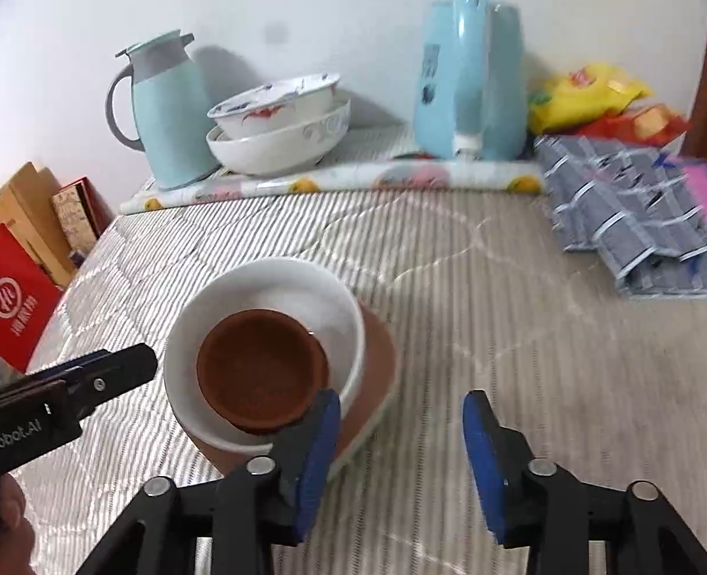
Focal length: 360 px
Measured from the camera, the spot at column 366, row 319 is 223 millimetres away.
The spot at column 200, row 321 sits 210 millimetres from the camera.
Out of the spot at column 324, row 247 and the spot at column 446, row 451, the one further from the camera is the spot at column 324, row 247.
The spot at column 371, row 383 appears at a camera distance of 194 millimetres.
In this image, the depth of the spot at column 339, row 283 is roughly 202 millimetres.
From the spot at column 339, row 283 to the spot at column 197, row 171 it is 401 millimetres.
